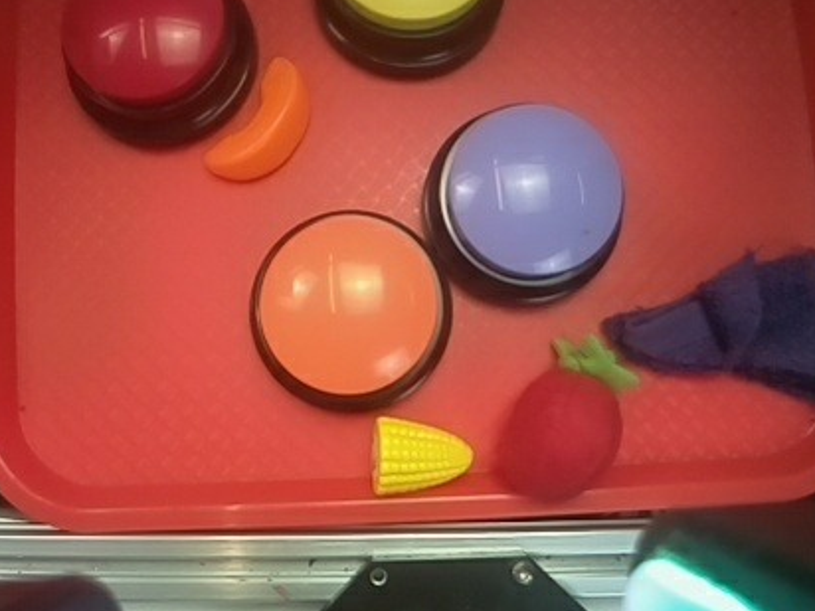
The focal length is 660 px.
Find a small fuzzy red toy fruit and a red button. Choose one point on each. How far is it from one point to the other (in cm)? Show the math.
Small fuzzy red toy fruit: at (560, 428), depth ≈ 25.7 cm
Red button: at (147, 26), depth ≈ 26.0 cm
Offset in the image plane ≈ 23.4 cm
Depth offset = 26.0 − 25.7 = 0.3 cm
Total distance = √(offset in the image plane² + depth offset²) = √(23.4² + 0.3²) = 23.4 cm
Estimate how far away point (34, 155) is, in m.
0.291
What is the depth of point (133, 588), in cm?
28.0
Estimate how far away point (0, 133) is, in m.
0.285
